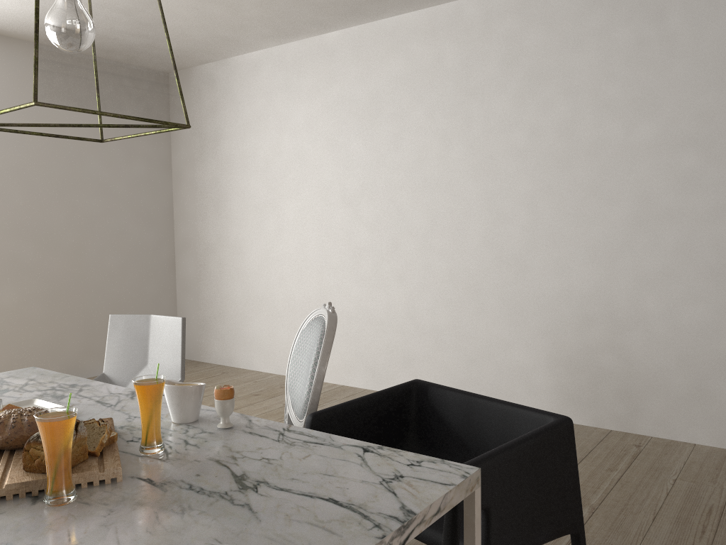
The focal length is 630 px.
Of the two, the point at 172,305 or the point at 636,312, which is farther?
the point at 172,305

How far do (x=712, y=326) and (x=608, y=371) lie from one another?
0.54 m

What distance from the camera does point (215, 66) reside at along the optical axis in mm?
4851

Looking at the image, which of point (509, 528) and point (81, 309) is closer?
point (509, 528)

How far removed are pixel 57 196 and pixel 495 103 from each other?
10.1ft

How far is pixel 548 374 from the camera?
3458 millimetres

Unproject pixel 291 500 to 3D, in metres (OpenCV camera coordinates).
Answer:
(-0.13, 0.41, 1.12)

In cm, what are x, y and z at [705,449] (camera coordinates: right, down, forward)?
(162, 84, 297)

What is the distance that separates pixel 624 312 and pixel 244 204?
281 centimetres

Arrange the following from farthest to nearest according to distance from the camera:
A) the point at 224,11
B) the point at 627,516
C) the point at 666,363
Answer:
the point at 224,11, the point at 666,363, the point at 627,516

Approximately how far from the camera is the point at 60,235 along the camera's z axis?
4.48 metres

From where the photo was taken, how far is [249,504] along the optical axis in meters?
1.11

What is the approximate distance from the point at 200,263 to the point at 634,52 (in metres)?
3.47

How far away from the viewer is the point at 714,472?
270 cm

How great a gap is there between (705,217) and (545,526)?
2068 mm

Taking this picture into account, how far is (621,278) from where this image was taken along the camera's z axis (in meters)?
3.20

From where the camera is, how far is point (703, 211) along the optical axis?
297 centimetres

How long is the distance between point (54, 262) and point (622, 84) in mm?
3817

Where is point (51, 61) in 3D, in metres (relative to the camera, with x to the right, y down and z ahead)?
(-0.51, -0.34, 1.02)

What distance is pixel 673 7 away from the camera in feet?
9.80

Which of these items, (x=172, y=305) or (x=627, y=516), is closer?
(x=627, y=516)

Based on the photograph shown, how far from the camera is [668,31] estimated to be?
3003mm

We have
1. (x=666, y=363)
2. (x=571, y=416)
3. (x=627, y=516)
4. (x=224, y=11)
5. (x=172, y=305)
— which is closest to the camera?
(x=627, y=516)
